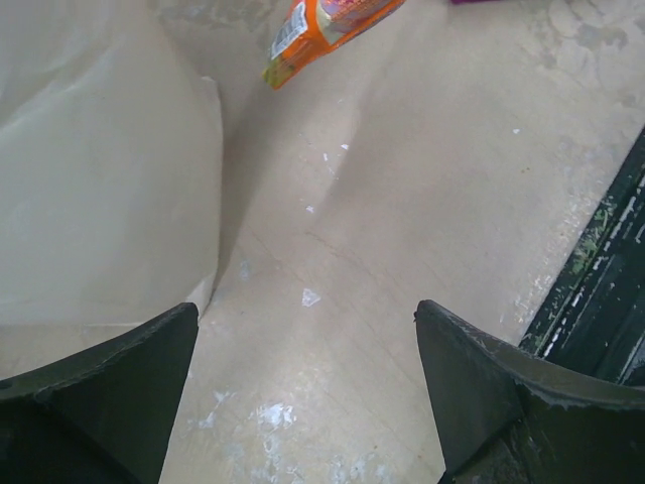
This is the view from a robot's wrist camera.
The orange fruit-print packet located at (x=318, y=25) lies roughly 15.5 centimetres from the fingertips.
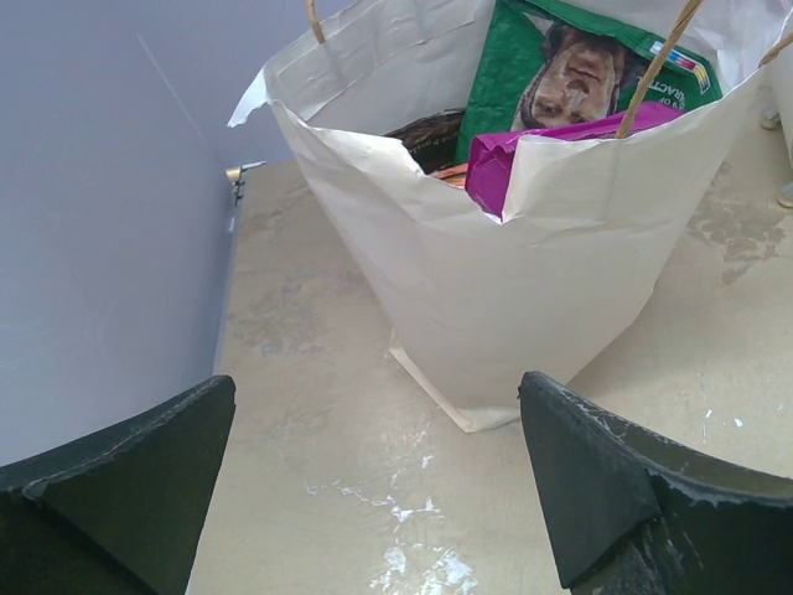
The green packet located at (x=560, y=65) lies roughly 30.4 centimetres from the fingertips.
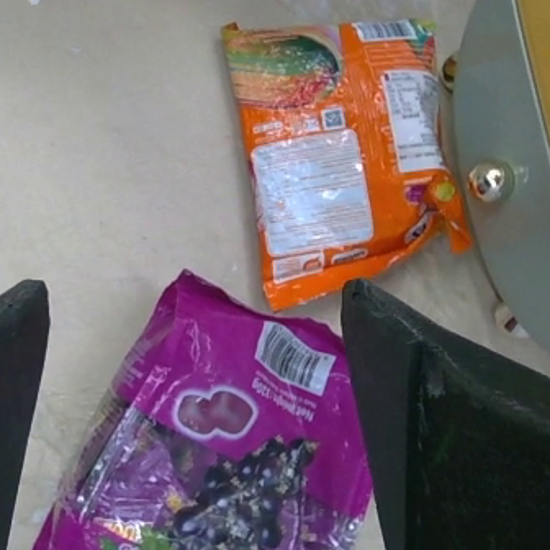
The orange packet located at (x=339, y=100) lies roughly 23.6 centimetres from the fingertips.
